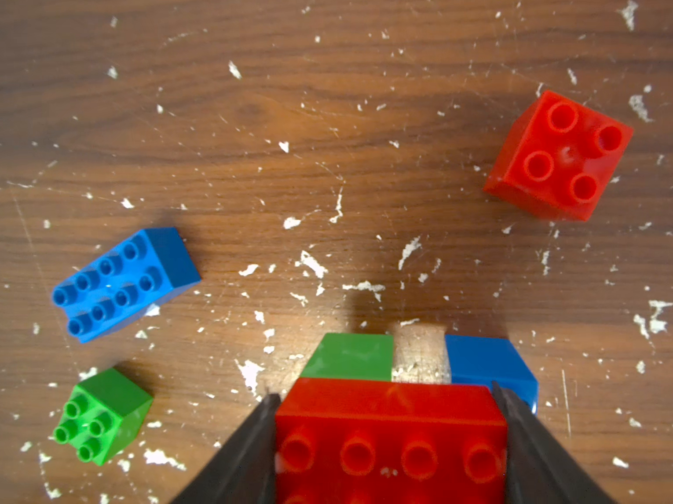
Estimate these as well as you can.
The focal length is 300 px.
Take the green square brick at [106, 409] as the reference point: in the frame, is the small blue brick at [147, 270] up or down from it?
Up.
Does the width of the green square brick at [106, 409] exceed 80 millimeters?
Nope.
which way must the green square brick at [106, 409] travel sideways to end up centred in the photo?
Right.
